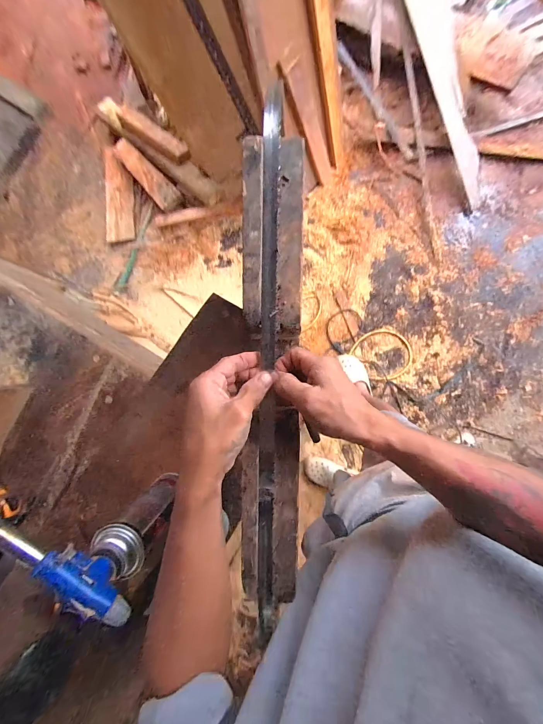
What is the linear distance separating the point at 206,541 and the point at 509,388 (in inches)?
56.16

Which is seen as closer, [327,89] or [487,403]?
[327,89]

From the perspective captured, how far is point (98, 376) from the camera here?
0.615m

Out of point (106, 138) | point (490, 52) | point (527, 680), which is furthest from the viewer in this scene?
point (106, 138)

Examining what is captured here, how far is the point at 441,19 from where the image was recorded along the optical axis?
117.2cm

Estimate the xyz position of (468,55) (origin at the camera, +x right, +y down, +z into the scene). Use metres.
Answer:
(0.785, -1.219, 1.183)

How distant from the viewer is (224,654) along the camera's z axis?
0.311m

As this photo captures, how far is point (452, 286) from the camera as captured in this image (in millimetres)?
1286

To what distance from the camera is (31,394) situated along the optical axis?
63.4 cm

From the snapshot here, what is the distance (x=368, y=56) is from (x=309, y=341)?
1292mm

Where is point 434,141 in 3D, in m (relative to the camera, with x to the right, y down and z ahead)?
(0.688, -0.929, 1.253)

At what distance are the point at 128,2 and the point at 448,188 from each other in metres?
1.260

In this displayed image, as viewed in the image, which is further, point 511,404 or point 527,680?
point 511,404

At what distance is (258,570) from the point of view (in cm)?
35.2

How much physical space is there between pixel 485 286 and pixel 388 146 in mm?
734

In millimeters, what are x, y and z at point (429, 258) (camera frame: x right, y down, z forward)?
(692, -452, 1300)

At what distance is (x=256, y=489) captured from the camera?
0.349 metres

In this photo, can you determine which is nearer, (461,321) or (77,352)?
(77,352)

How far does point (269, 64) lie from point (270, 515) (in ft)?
3.770

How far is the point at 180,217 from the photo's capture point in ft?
4.572

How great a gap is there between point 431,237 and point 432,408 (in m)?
0.745

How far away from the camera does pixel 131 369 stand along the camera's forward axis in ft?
1.993

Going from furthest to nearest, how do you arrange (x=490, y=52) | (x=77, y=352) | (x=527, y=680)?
1. (x=490, y=52)
2. (x=77, y=352)
3. (x=527, y=680)
